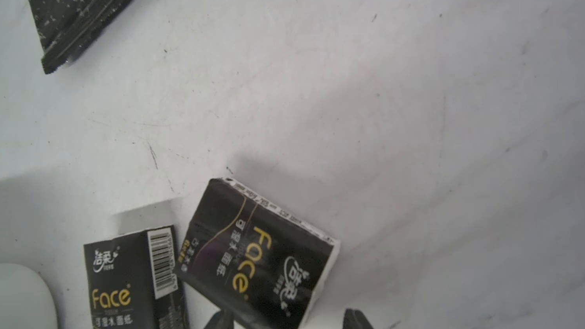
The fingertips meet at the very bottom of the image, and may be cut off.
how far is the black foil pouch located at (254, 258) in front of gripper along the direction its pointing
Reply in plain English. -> About 19 mm.
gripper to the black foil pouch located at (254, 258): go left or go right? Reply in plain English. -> Looks like left.
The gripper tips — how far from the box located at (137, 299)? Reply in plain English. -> 80 mm away.
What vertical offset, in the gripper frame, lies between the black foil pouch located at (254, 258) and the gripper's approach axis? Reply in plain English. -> That's 12 mm up, gripper frame.
